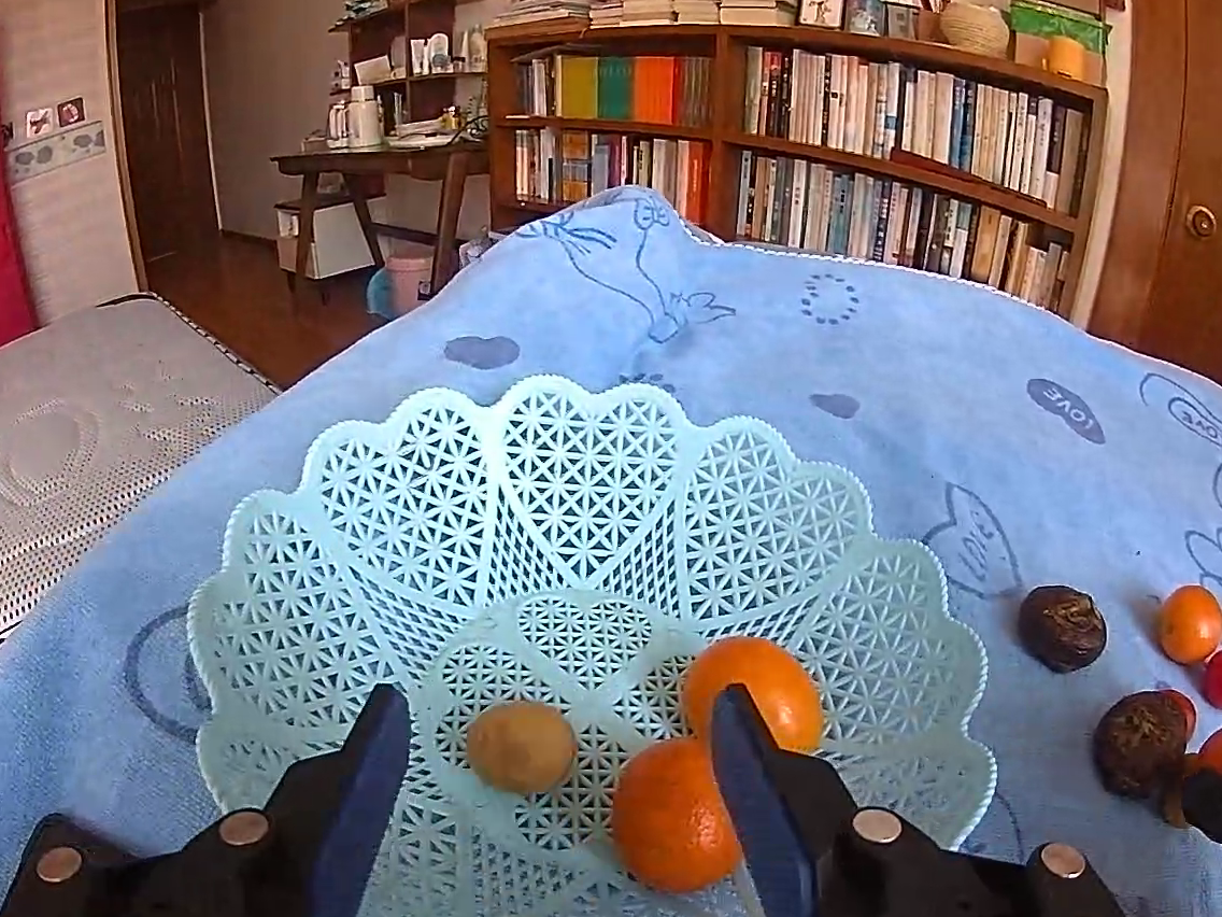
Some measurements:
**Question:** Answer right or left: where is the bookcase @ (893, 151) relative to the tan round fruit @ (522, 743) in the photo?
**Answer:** right

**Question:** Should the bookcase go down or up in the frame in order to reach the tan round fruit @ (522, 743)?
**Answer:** down

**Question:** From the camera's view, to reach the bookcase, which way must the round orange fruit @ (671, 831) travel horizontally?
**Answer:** right

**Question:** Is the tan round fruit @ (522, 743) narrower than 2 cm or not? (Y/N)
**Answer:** N

